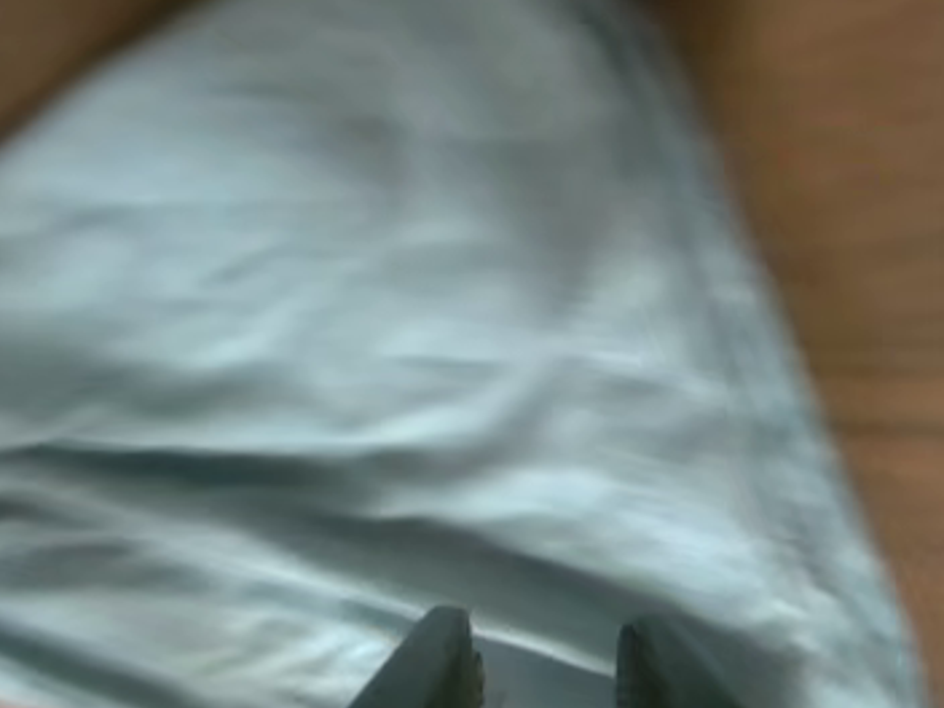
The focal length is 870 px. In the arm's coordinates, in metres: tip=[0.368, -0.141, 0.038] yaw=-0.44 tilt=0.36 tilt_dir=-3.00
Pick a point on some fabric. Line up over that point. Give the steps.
Fabric: pixel (304, 363)
Where the gripper would land: (638, 393)
Offset right in the picture ≈ -0.057 m
Offset up in the picture ≈ -0.007 m (measured parallel to the ground, though from here the point appears above the landing spot)
Picture right, in the arm's axes = (cos(yaw), sin(yaw)) = (cos(-0.44), sin(-0.44)) = (0.905, -0.426)
Picture up, in the arm's axes = (-sin(yaw), cos(yaw)) = (0.426, 0.905)
Move = offset right × picture right + offset up × picture up = -0.057 × (0.905, -0.426) + (-0.007) × (0.426, 0.905) = (-0.055, 0.018) m
Goal = tip + move = (0.368, -0.141) + (-0.055, 0.018) = (0.313, -0.123) m
Length of the move = √((-0.055)² + 0.018²) = 0.058 m
Lined up already (within 0.02 m)? 0.058 ≥ 0.02, so no
